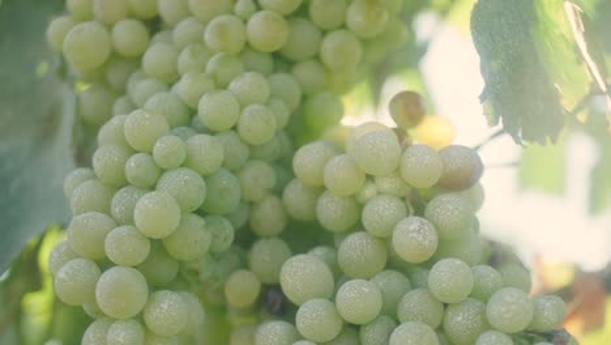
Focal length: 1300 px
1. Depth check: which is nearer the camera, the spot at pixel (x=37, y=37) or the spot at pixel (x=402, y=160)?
The spot at pixel (x=402, y=160)
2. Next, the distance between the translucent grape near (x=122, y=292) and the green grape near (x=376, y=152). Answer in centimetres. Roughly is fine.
~9 cm
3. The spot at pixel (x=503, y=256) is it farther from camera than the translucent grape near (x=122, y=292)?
Yep
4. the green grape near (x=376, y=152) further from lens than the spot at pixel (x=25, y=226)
Nope
